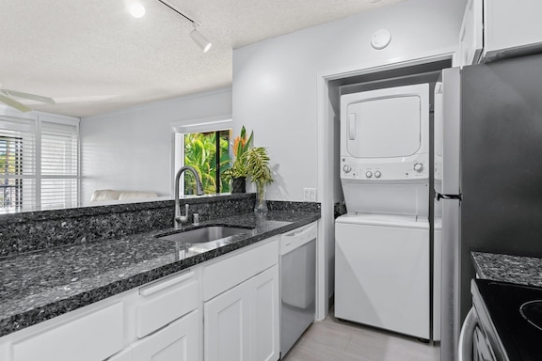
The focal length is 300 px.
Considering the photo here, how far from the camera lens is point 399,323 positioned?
7.08 ft

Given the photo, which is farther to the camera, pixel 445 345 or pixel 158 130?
pixel 158 130

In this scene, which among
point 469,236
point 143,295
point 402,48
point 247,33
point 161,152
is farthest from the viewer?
point 161,152

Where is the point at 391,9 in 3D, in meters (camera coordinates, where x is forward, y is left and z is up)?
(2.17, -0.90, 1.27)

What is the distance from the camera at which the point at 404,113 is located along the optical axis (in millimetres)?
2244

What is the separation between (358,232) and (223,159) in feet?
10.1

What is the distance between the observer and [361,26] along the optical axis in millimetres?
2284

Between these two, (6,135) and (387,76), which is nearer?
(387,76)

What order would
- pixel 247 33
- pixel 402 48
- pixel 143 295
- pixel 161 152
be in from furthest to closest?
pixel 161 152 → pixel 247 33 → pixel 402 48 → pixel 143 295

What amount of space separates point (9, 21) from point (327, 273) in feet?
11.0

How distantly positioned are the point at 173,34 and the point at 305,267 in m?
2.33

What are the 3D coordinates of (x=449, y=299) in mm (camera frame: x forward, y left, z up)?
(1430, -864, -575)

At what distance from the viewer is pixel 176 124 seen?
15.6 ft

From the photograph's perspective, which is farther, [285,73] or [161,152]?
[161,152]

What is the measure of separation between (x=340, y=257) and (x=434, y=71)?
171 centimetres

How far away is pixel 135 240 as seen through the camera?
1487 millimetres

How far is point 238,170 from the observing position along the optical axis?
2649 millimetres

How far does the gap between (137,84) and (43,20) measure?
64.1 inches

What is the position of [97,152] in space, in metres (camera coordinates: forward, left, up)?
(5.88, 3.39, 0.55)

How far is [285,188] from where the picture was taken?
2642mm

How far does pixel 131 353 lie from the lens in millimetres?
950

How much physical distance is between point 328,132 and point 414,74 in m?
0.91

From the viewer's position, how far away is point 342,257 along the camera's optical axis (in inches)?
92.9
